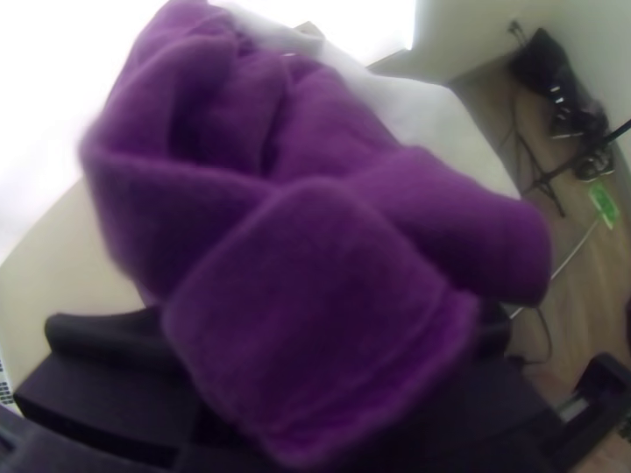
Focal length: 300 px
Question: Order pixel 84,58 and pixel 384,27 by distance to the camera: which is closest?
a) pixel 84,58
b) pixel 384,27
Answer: a

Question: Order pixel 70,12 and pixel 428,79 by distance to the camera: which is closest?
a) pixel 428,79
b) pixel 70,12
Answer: b

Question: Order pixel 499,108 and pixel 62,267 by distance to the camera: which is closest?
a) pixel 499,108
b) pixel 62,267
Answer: b

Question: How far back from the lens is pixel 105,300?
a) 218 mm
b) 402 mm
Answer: b

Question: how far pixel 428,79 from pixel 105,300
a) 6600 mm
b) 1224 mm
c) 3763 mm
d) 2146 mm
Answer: b

